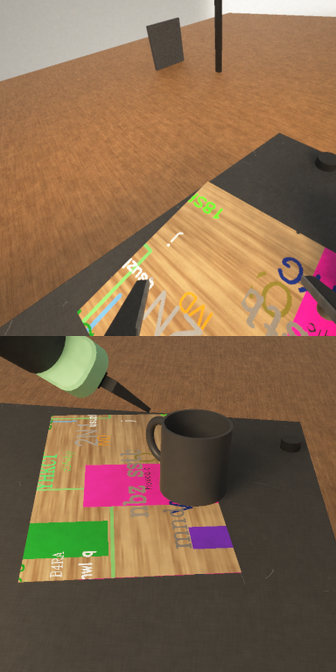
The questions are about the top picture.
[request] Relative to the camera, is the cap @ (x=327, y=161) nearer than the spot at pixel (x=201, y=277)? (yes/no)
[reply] no
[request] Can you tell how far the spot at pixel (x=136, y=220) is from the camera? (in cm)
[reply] 105.2 cm
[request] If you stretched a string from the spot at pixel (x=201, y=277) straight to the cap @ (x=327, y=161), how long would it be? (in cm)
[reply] 22.0 cm
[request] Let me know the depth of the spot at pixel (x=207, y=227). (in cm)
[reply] 22.8 cm
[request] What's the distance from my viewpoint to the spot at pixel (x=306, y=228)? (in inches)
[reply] 8.0 in
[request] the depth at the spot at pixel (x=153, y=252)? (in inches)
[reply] 8.7 in
